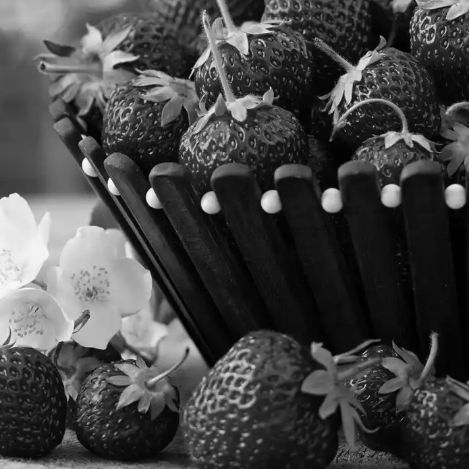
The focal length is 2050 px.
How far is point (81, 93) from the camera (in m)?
0.472
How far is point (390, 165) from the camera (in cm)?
42.6
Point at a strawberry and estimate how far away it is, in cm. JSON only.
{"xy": [272, 410], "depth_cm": 40.8}
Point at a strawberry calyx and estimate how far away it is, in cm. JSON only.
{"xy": [337, 389], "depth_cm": 41.3}
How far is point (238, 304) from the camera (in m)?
0.455
